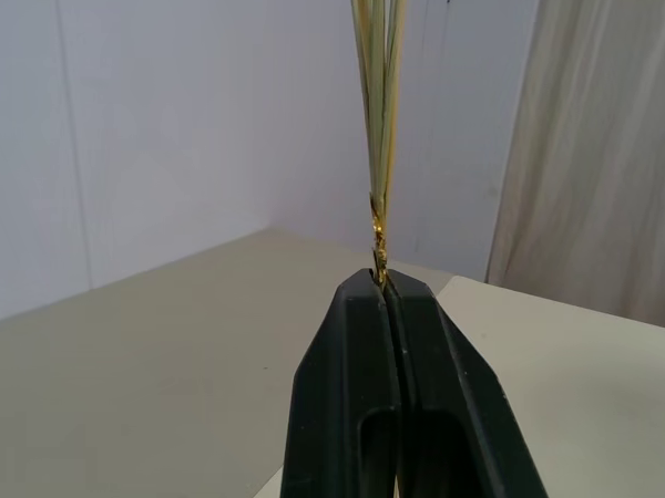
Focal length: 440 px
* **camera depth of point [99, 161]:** 55.8 centimetres
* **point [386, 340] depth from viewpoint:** 6.8 centimetres
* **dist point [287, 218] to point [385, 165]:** 82.4 centimetres
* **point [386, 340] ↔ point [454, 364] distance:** 1.1 centimetres
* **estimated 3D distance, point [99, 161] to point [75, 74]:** 10.4 centimetres
